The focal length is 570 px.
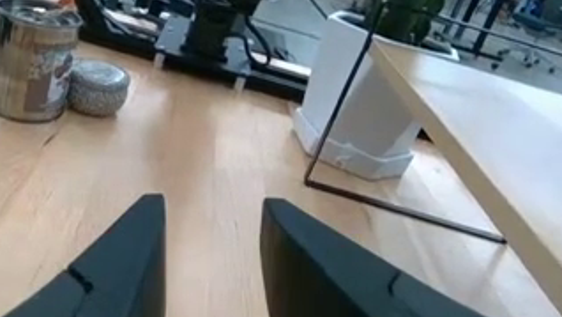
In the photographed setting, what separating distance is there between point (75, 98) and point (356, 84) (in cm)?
26.5

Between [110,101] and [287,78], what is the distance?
1.043 feet

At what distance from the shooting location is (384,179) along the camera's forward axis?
63.0cm

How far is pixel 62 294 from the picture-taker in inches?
2.54

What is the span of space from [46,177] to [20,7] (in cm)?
15.9

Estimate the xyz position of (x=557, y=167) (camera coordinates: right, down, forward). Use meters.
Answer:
(0.139, 0.004, 0.328)

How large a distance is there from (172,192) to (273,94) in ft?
1.087

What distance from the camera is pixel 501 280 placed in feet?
1.724

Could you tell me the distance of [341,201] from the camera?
1.805 ft

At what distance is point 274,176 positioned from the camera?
0.544 metres

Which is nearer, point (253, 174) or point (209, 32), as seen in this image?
point (253, 174)

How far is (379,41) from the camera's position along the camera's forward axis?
1.626 feet

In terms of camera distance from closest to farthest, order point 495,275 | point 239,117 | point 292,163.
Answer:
1. point 495,275
2. point 292,163
3. point 239,117

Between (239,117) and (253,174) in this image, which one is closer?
(253,174)

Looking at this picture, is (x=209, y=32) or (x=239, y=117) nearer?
(x=239, y=117)

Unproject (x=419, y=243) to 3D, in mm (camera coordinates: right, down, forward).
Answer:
(115, 72, 531)

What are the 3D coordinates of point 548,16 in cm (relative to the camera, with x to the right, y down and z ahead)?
(178.4, -97.3, 427.1)

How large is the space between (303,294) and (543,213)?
20.6 cm

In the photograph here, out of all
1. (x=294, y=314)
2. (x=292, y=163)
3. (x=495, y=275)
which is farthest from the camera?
(x=292, y=163)

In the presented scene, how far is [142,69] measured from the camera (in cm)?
67.8

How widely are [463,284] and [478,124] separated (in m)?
0.184

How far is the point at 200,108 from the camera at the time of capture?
629mm

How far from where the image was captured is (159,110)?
23.05 inches
